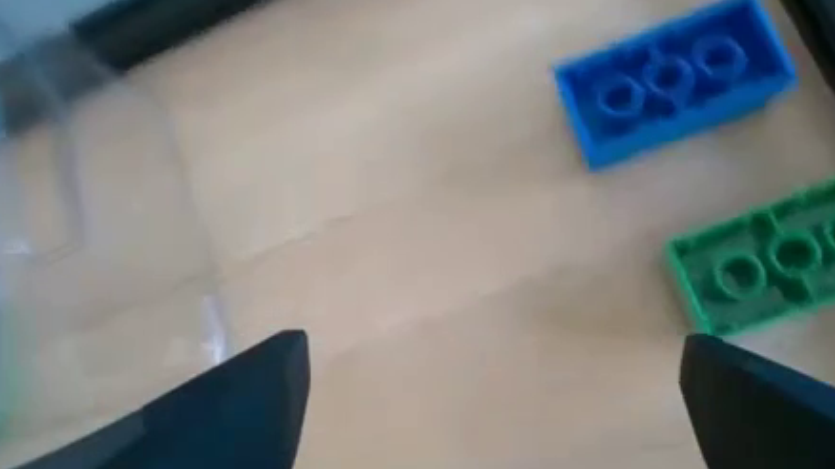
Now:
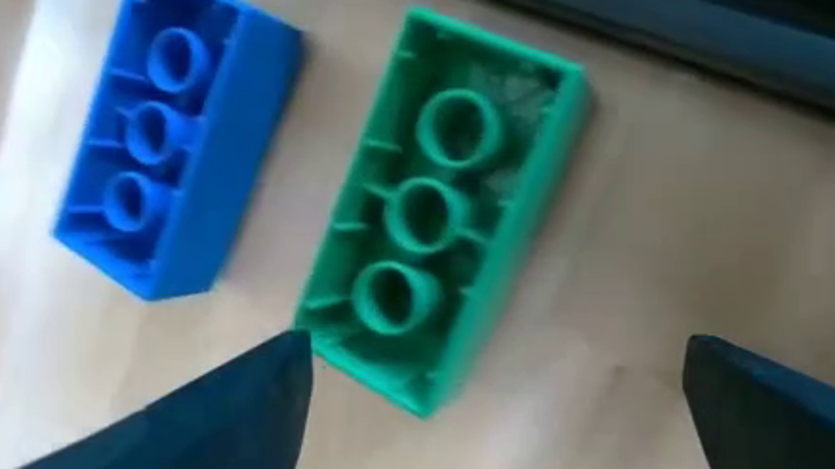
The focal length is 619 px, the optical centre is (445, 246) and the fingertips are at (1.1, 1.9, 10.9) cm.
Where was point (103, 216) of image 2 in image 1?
[591, 90]
